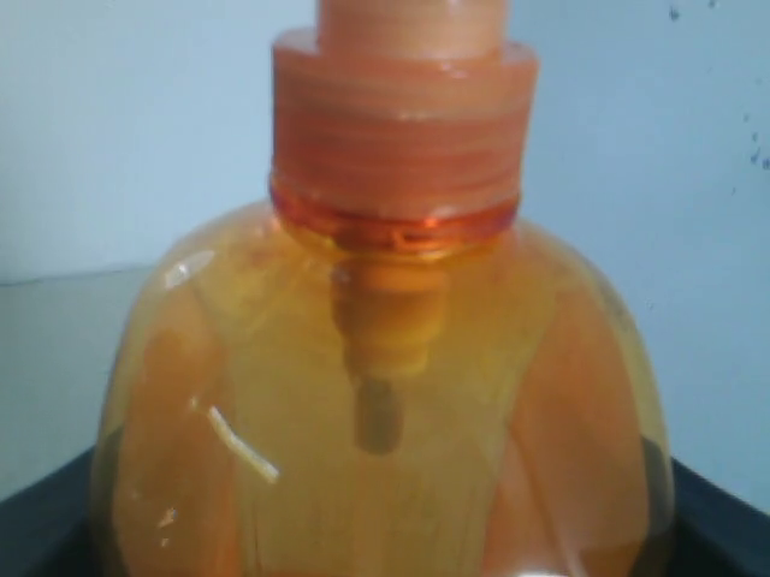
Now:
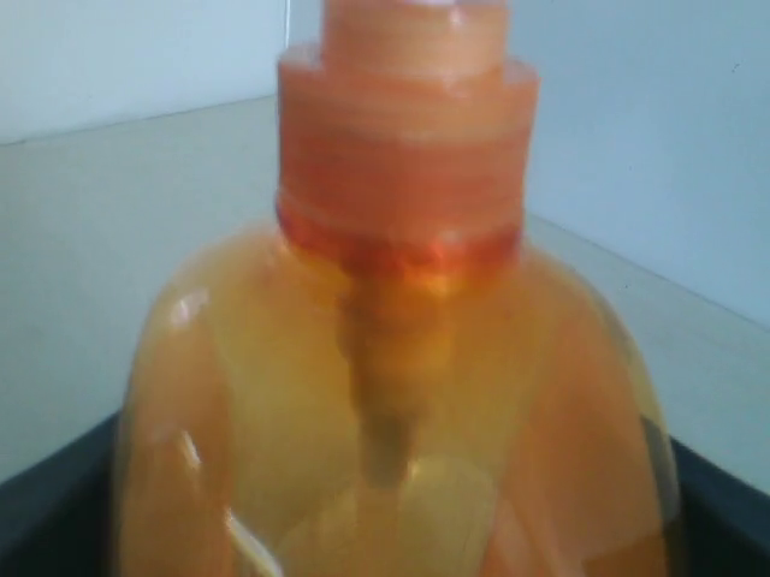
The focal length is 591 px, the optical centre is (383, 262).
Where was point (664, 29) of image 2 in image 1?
[609, 262]
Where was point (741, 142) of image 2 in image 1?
[671, 367]
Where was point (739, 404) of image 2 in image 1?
out of view
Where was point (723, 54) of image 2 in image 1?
[655, 292]
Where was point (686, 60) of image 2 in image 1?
[626, 290]
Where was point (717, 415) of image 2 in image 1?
out of view
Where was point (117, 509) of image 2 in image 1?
on the gripper
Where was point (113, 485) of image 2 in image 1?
on the gripper
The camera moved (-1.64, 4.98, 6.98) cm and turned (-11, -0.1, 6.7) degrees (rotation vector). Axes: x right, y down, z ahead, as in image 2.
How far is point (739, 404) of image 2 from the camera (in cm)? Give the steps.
In image 1: out of view, so can't triangulate
Depth by eye ≈ 39.5 cm
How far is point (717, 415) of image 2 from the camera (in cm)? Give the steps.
In image 1: out of view, so can't triangulate
Depth by eye ≈ 38.4 cm
